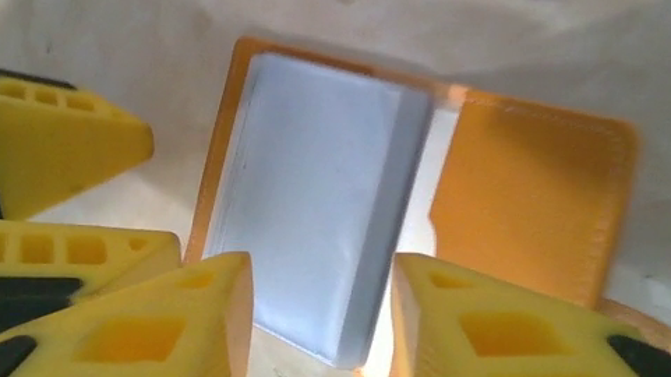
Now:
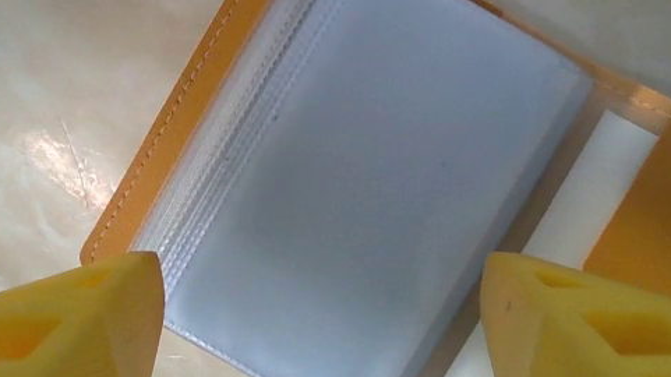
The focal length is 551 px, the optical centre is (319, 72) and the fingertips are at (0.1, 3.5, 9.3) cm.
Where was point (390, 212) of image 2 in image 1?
[317, 208]
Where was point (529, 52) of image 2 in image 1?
[368, 89]
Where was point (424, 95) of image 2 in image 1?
[319, 132]
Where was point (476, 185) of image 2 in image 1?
[361, 178]
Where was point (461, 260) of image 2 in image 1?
[363, 228]
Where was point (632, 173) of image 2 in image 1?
[448, 143]
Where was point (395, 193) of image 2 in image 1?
[317, 195]
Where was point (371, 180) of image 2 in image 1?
[303, 191]
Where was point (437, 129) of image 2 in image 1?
[330, 150]
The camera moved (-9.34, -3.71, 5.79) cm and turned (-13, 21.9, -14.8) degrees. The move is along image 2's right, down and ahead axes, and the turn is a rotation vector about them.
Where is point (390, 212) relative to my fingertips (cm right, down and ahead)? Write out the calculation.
Match in image 1: (317, 208)
Lens distortion: small
Corrected for the turn = (317, 208) rotated by (13, -21.9, 14.8) degrees = (79, 52)
Disparity in x = 79 - 390 = -311 px
Pixels from centre = 79 - 319 = -240 px
Depth = (focal length * move right - pixels from centre * move ahead) / disparity = (551 * (-9.34) - (-240) * 5.79) / (-311) = (-5146.34 - (-1389.6)) / (-311) = -3756.74 / (-311) = 12.1 cm
Right of the camera = (x - centre x) * depth / focal length = (390 - 319) * 12.1 / 551 = 1.6 cm
Down from the camera = (y - centre y) * depth / focal length = (212 - 72) * 12.1 / 551 = 3.1 cm
From the fingertips = (right, down, depth) - fingertips = (1.6, 3.1, 12.1) - (0.1, 3.5, 9.3) = (1.5, -0.4, 2.8) cm
Between the fingers? no
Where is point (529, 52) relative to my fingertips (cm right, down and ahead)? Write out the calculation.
Match in image 1: (368, 89)
Lens distortion: small
Corrected for the turn = (368, 89) rotated by (13, -21.9, 14.8) degrees = (164, -55)
Disparity in x = 164 - 529 = -365 px
Pixels from centre = 164 - 319 = -155 px
Depth = (focal length * move right - pixels from centre * move ahead) / disparity = (551 * (-9.34) - (-155) * 5.79) / (-365) = (-5146.34 - (-897.45)) / (-365) = -4248.89 / (-365) = 11.6 cm
Right of the camera = (x - centre x) * depth / focal length = (529 - 319) * 11.6 / 551 = 4.4 cm
Down from the camera = (y - centre y) * depth / focal length = (52 - 72) * 11.6 / 551 = -0.4 cm
From the fingertips = (right, down, depth) - fingertips = (4.4, -0.4, 11.6) - (0.1, 3.5, 9.3) = (4.3, -3.9, 2.3) cm
Between the fingers? no
